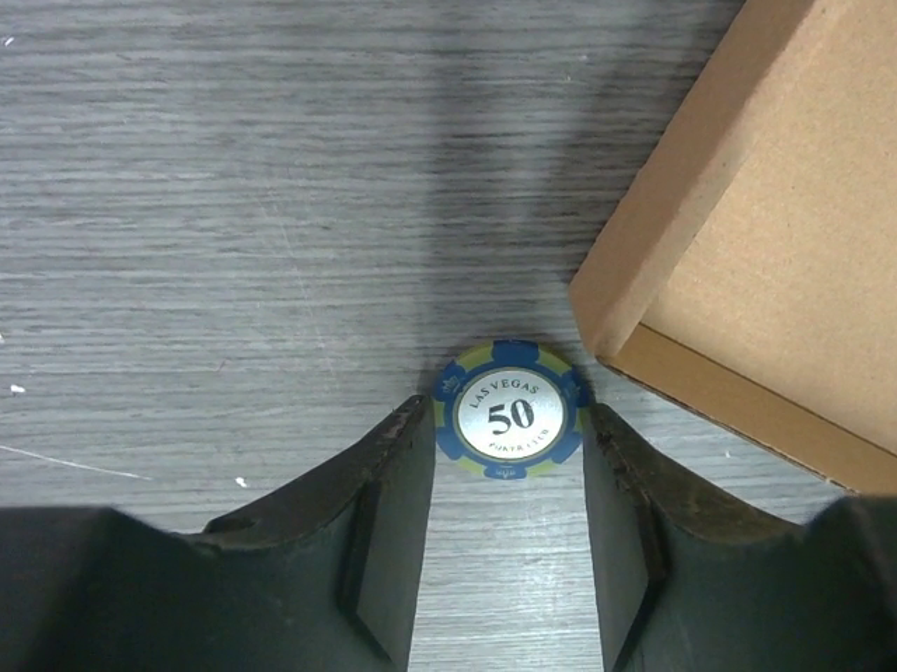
**How far from the camera would you say the poker chip at pixel (510, 415) is?**
147 millimetres

